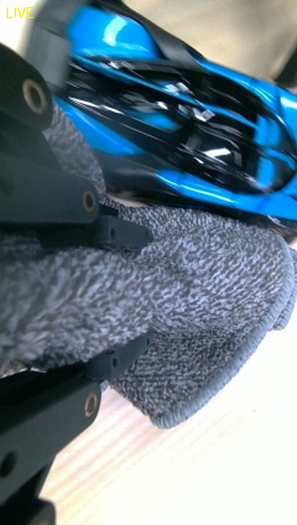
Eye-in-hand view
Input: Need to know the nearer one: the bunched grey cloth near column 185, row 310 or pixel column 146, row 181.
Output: bunched grey cloth near column 185, row 310
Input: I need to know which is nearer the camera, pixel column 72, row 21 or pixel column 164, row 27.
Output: pixel column 72, row 21
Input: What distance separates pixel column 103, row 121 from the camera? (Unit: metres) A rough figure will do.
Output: 0.10
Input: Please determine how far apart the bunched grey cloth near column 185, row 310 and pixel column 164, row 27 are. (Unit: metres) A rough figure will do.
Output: 0.14
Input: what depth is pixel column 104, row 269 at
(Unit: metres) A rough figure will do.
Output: 0.07
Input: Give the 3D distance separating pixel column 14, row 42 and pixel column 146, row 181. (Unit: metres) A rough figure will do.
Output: 0.08
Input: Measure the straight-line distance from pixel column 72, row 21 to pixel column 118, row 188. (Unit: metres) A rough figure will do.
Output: 0.06
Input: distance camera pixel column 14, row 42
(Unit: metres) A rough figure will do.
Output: 0.12
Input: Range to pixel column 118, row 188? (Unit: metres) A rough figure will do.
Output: 0.10
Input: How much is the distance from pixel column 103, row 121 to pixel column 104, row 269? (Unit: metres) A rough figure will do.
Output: 0.06
